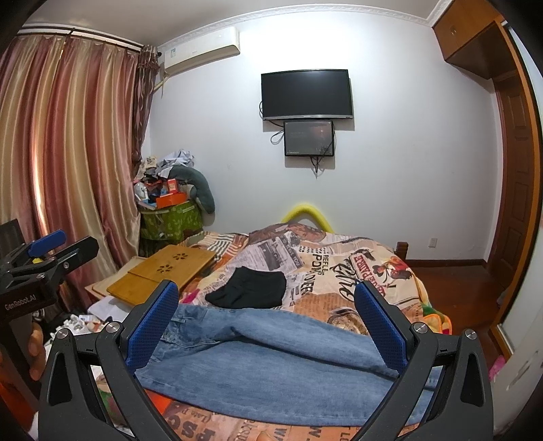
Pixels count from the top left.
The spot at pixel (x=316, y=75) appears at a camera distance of 133.4 centimetres.
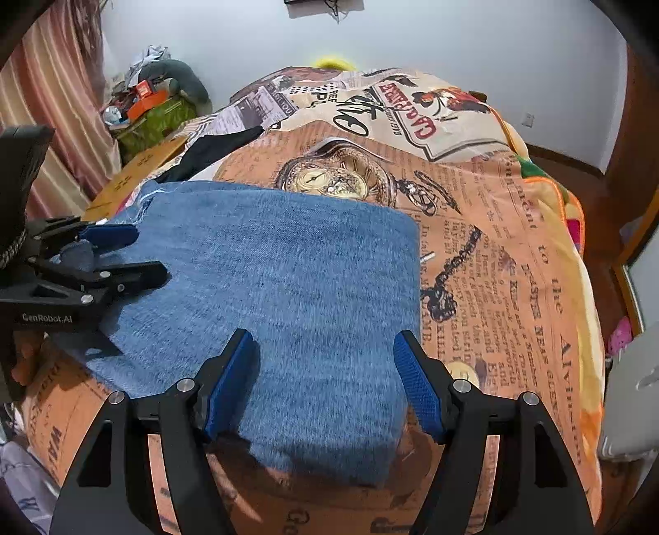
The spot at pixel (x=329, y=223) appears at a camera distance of 15.8 centimetres.
